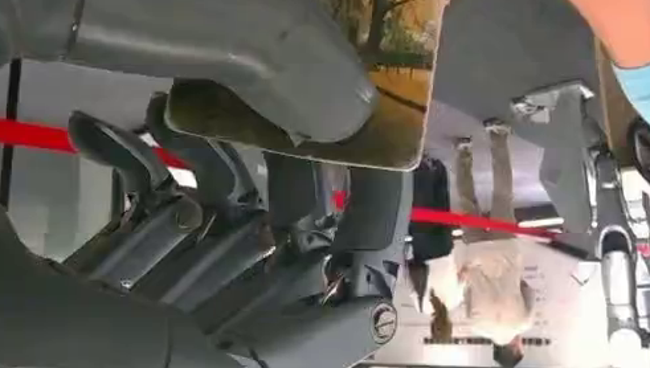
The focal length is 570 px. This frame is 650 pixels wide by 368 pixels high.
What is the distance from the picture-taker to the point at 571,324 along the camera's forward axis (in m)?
7.323

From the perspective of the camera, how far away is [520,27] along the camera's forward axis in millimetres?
2602

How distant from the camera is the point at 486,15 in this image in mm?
2470

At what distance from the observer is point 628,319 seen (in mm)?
1639

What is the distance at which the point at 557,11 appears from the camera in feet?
8.098
